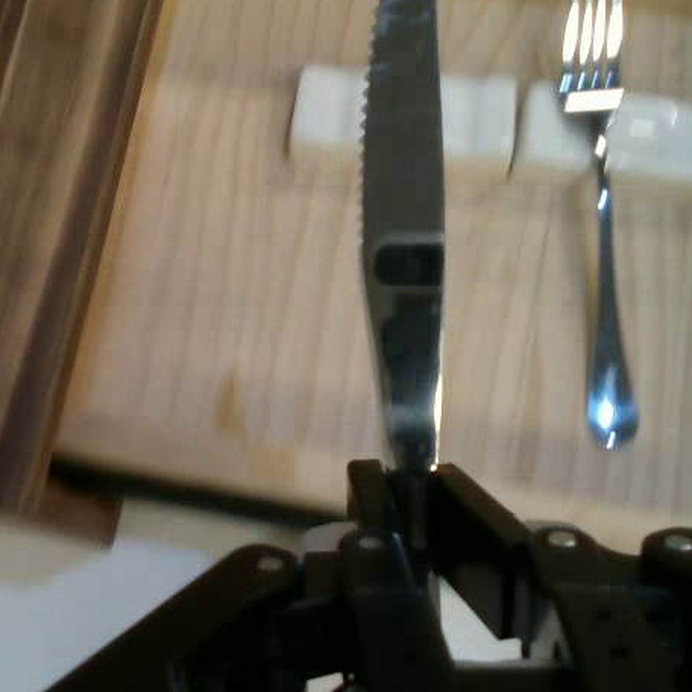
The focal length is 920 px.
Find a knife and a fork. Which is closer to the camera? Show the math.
Knife: pixel (405, 219), depth ≈ 16.5 cm
Fork: pixel (606, 279), depth ≈ 42.9 cm
Compare the depths: 16.5 < 42.9
Answer: knife
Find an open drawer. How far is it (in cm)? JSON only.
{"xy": [217, 340], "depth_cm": 44.2}
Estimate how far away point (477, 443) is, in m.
0.42
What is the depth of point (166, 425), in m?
0.44
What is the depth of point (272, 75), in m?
0.48
